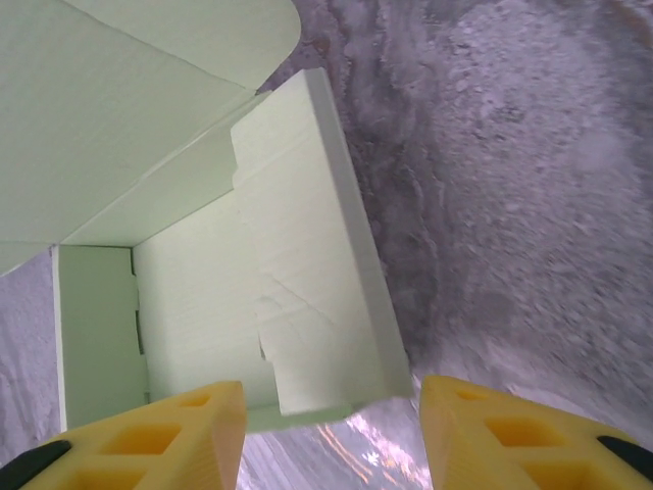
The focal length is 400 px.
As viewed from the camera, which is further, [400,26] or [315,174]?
[400,26]

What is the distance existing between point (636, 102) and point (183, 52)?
0.123 meters

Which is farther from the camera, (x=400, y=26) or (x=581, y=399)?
(x=400, y=26)

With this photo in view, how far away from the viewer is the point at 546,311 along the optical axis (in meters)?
0.118

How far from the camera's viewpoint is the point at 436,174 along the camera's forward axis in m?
0.139

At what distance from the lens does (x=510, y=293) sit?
0.405ft

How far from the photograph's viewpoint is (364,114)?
156mm

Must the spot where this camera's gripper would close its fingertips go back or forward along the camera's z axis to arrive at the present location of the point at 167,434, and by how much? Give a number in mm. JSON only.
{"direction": "back", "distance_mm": 22}

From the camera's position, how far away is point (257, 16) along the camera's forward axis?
0.096m

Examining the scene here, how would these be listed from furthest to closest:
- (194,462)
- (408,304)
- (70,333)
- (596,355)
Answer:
(70,333), (408,304), (596,355), (194,462)

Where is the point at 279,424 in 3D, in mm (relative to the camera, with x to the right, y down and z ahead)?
(-19, 71, 157)

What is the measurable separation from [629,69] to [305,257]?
105mm

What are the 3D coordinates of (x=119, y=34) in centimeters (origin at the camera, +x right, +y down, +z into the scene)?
(-4.7, -4.8, 8.9)

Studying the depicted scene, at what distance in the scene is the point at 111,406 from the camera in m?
0.195

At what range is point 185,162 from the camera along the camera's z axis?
0.151 m

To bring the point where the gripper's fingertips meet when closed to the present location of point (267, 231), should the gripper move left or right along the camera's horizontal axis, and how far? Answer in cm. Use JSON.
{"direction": "left", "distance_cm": 2.0}

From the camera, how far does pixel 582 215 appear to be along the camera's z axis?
0.376 ft

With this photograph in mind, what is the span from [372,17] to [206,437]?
156 mm

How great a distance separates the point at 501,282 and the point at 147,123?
12.1 cm

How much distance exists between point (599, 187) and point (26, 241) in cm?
22.2

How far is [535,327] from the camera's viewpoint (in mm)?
119

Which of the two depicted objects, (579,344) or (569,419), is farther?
(579,344)

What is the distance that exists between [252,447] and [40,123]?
0.146 metres

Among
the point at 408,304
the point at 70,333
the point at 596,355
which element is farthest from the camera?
the point at 70,333

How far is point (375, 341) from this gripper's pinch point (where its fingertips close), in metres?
0.018

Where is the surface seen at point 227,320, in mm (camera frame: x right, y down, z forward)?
(-47, 35, 185)

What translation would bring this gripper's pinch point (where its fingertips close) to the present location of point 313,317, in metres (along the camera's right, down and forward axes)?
(-0.005, -0.015, 0.018)
